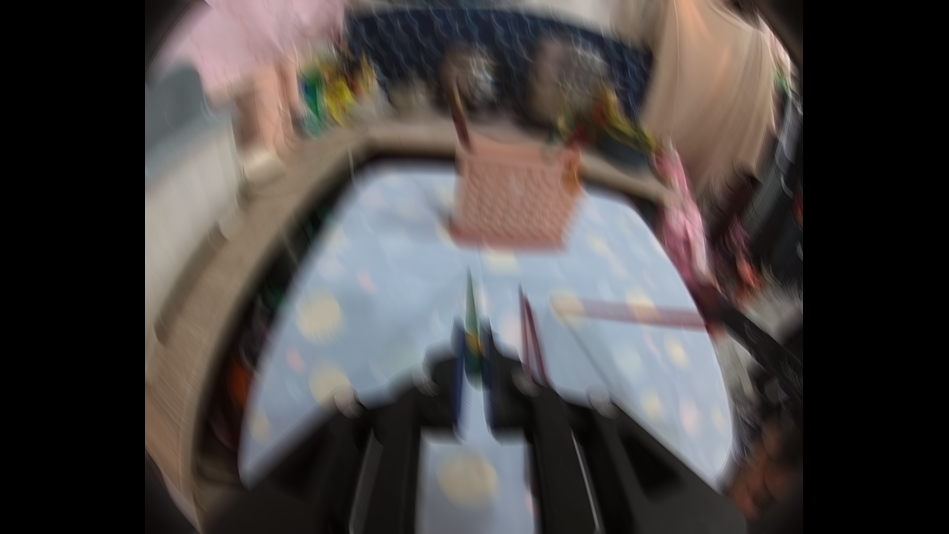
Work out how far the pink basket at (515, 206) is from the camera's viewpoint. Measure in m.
0.335 m

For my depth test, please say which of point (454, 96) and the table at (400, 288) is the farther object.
the table at (400, 288)

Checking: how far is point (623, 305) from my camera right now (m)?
0.327 m

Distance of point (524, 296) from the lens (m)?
0.321 m

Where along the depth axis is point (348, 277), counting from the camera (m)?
0.306 m

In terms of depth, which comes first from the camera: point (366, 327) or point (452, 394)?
point (452, 394)

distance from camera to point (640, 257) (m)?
0.418 m

